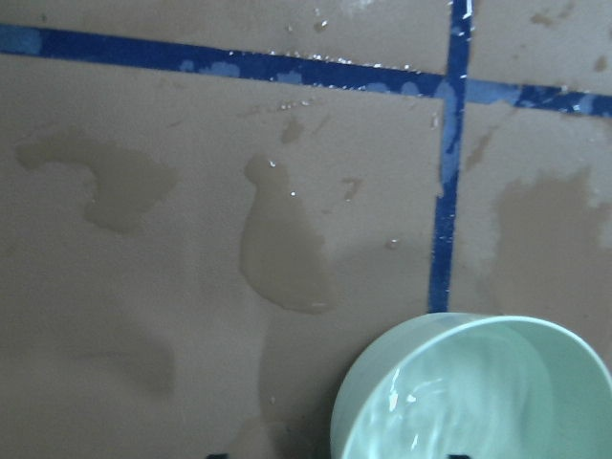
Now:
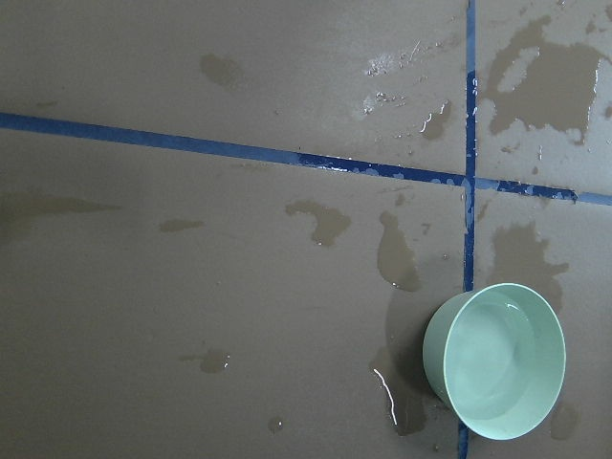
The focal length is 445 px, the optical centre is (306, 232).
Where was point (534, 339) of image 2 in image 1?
[560, 405]
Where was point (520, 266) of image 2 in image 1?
[551, 255]
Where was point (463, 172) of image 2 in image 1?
[440, 68]
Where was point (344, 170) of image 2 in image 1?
[158, 67]
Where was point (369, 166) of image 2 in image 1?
[219, 58]
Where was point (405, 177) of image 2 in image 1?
[306, 80]
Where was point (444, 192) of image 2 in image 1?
[395, 112]
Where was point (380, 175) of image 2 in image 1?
[244, 77]
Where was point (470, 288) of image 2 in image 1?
[443, 304]
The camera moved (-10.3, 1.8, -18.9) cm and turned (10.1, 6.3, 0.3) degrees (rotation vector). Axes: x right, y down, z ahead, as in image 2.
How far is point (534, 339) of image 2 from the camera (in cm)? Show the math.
In image 1: (560, 405)
Lens distortion: small
Without the rotation = (560, 405) rotated by (-10.1, -6.3, -0.3) degrees = (518, 488)
Shift in y = 488 - 339 = 149 px
Pixels from centre = 488 - 232 = 256 px
Depth = (focal length * move down - pixels from centre * move ahead) / shift = (445 * 1.8 - 256 * (-18.9)) / 149 = (801 - (-4838.4)) / 149 = 5639.4 / 149 = 37.8 cm
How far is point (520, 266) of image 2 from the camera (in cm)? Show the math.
In image 1: (551, 255)
Lens distortion: small
Without the rotation = (551, 255) rotated by (-10.1, -6.3, -0.3) degrees = (496, 331)
Shift in y = 331 - 266 = 65 px
Pixels from centre = 331 - 232 = 99 px
Depth = (focal length * move down - pixels from centre * move ahead) / shift = (445 * 1.8 - 99 * (-18.9)) / 65 = (801 - (-1871.1)) / 65 = 2672.1 / 65 = 41.1 cm
